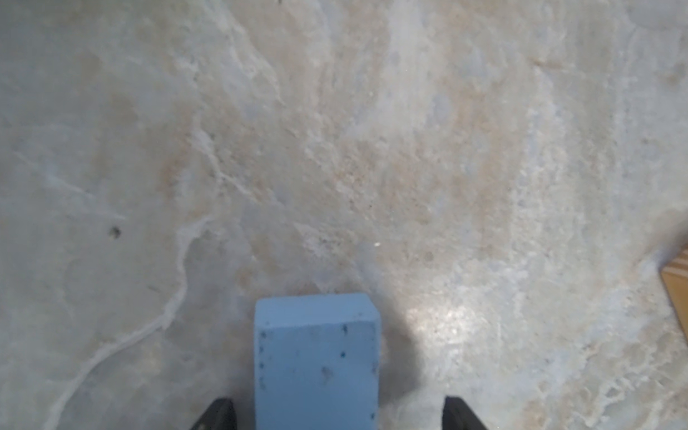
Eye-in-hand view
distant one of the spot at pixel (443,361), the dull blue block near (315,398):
The spot at pixel (443,361)
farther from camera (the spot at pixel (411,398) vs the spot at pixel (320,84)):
The spot at pixel (411,398)
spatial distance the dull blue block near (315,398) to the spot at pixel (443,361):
4.0 cm
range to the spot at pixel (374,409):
8.9 cm
